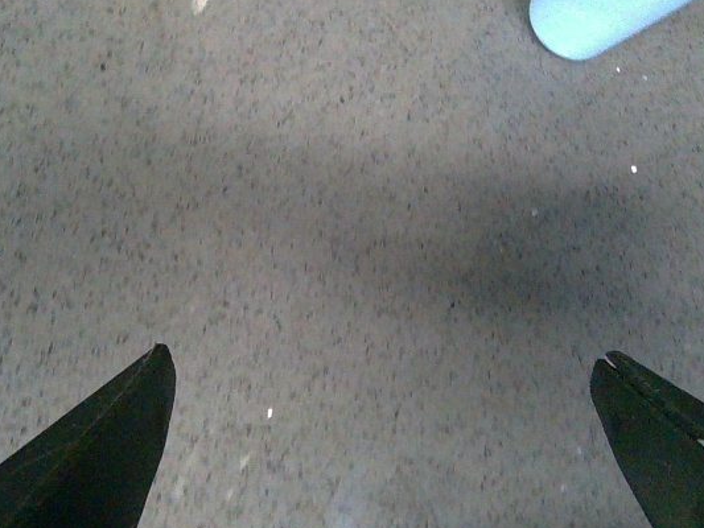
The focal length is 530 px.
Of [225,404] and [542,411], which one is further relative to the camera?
[542,411]

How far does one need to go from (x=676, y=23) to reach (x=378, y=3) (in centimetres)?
21.2

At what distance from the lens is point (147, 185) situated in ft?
0.808

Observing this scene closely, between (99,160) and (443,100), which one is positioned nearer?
(99,160)

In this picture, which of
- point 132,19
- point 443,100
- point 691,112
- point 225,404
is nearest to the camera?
point 225,404

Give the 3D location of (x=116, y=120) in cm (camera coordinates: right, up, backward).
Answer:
(-11.3, 6.9, -24.8)

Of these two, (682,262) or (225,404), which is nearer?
(225,404)

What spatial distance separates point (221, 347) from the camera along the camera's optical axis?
0.241 meters

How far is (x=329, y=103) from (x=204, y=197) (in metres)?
0.084

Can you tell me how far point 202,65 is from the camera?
0.265 meters

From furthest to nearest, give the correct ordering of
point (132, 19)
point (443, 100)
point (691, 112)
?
point (691, 112) → point (443, 100) → point (132, 19)

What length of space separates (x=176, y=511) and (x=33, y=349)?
0.093 metres

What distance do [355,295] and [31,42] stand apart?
19.8cm

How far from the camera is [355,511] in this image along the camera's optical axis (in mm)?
242

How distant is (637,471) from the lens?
0.091 meters

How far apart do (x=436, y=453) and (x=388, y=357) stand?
0.051 m

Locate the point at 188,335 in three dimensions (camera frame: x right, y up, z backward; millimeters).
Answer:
(-75, -33, -238)

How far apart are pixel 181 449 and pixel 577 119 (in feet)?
0.936

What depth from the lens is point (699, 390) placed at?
0.300 m

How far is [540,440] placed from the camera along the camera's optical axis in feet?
0.890

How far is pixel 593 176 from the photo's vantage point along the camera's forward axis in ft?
1.034

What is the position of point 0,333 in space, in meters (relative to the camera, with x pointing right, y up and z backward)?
(-0.150, -0.030, -0.219)

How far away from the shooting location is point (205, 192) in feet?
0.830
